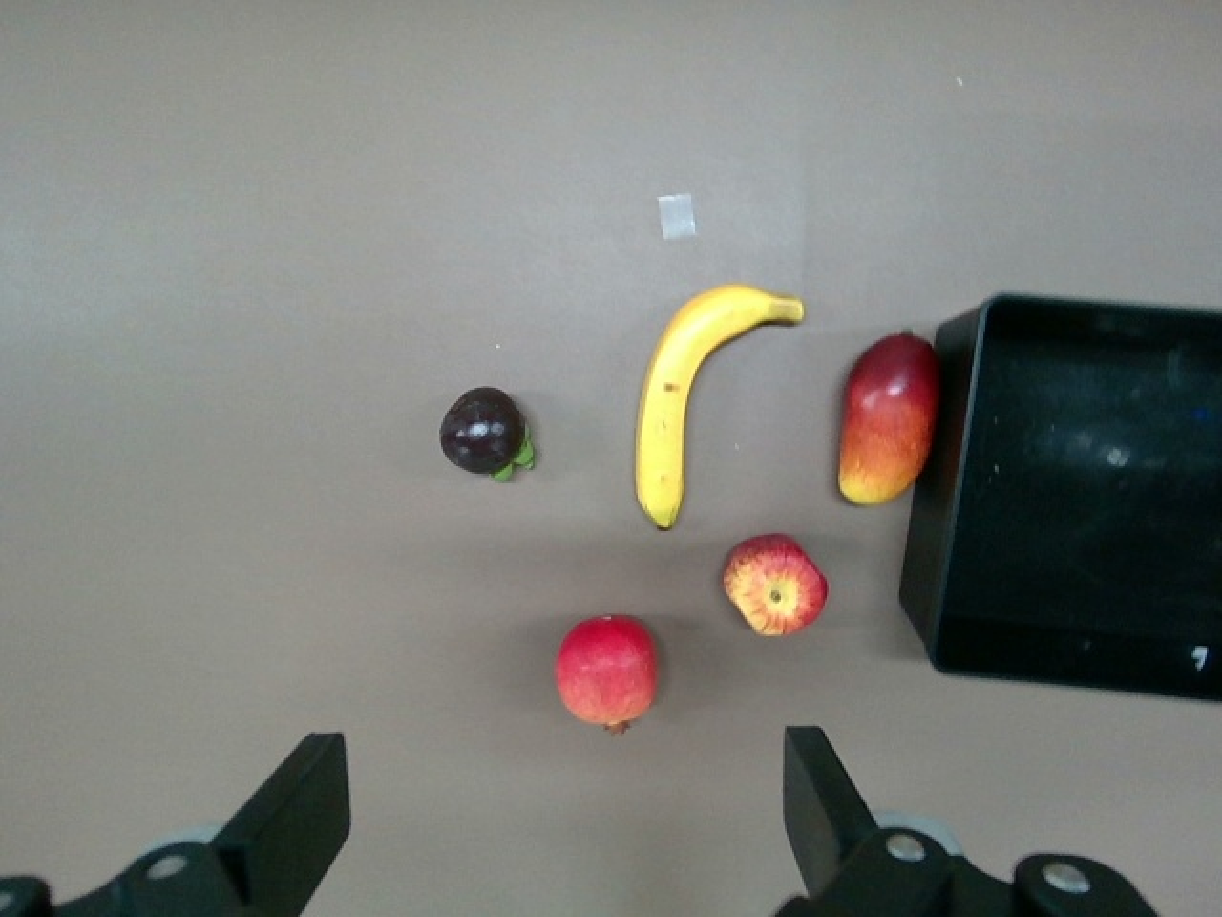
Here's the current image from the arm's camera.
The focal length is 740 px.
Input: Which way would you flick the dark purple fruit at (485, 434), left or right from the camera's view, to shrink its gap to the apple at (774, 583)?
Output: right
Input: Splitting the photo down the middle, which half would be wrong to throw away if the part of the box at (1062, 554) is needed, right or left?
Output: right
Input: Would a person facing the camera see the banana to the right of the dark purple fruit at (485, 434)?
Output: no
